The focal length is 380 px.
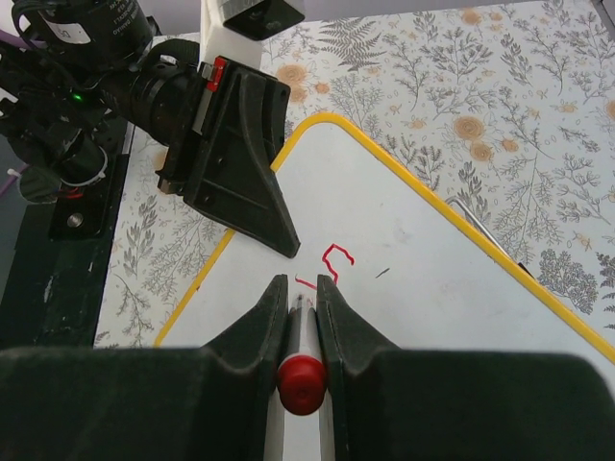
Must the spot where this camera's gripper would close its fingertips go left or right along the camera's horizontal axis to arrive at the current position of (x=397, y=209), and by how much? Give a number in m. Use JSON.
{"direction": "right", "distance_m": 0.054}

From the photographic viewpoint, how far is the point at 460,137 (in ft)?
1.61

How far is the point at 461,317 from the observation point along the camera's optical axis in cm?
21.3

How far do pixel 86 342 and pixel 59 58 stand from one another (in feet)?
0.97

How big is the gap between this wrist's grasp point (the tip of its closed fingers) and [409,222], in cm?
9.8

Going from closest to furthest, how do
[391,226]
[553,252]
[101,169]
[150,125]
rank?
[391,226], [150,125], [553,252], [101,169]

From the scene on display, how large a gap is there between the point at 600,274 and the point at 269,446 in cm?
46.1

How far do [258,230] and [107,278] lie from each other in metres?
0.28

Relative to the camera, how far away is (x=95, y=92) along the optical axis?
0.961ft

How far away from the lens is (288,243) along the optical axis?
0.834 ft

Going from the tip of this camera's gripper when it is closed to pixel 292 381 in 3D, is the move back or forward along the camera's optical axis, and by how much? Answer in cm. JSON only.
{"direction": "back", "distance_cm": 7.3}

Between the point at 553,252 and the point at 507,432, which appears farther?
the point at 553,252

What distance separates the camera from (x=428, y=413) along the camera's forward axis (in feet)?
0.10

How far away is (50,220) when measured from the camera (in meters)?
0.48

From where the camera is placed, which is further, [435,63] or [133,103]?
[435,63]

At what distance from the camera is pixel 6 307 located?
0.43 m

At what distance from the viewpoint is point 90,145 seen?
465 millimetres

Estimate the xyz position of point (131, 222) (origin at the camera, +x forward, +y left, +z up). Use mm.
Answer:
(471, 221, 16)

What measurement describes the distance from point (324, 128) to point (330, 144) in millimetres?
11

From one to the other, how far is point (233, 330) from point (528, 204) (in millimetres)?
453

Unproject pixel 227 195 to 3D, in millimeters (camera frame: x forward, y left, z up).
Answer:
(261, 56, 27)

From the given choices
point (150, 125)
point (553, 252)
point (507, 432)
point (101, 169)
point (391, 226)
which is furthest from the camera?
point (101, 169)

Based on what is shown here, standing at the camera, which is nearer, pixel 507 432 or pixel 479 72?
pixel 507 432

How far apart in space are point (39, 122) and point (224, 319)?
0.933 feet

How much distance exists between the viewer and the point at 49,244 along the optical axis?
1.532 ft

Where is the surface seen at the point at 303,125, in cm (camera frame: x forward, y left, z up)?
(24.2, 0.3, 7.0)

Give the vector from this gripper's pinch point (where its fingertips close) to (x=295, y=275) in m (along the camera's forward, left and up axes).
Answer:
(0.112, 0.007, -0.009)
